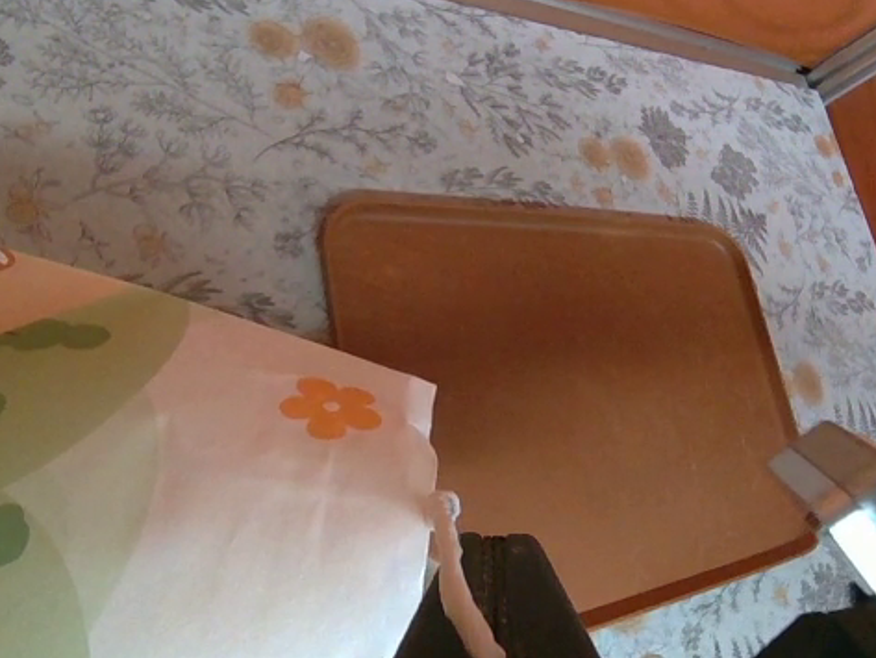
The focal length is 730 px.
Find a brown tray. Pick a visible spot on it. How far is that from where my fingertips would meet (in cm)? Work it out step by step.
Where the fingertips would meet: at (491, 568), depth ≈ 9.6 cm
Brown tray: at (571, 393), depth ≈ 47.9 cm
Forward = object depth - fingertip depth = 47.9 - 9.6 = 38.3 cm
Right of the fingertips ≈ 6.0 cm
Down from the fingertips ≈ 1.7 cm
Distance = √(forward² + right² + down²) = √(38.3² + 6.0² + 1.7²) = 38.8 cm
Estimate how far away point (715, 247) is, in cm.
61.3
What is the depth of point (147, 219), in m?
0.372
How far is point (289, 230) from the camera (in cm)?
41.3
